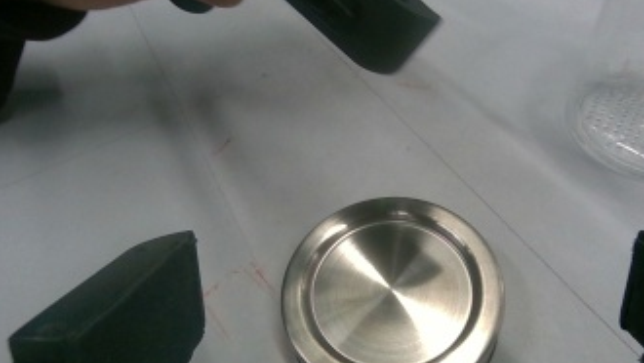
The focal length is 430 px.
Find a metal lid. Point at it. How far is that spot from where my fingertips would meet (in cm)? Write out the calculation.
Where the fingertips would meet: pixel (405, 244), depth ~ 11.2 cm
Metal lid: pixel (395, 295), depth ~ 13.6 cm
Forward = object depth - fingertip depth = 13.6 - 11.2 = 2.4 cm
Right of the fingertips ~ -0.1 cm
Down from the fingertips ~ 1.8 cm
Total distance = sqrt(forward**2 + right**2 + down**2) = sqrt(2.4**2 + (-0.1)**2 + 1.8**2) = 3.0 cm
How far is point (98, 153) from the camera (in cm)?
21.3
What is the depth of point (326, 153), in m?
0.200
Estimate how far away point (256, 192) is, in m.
0.189
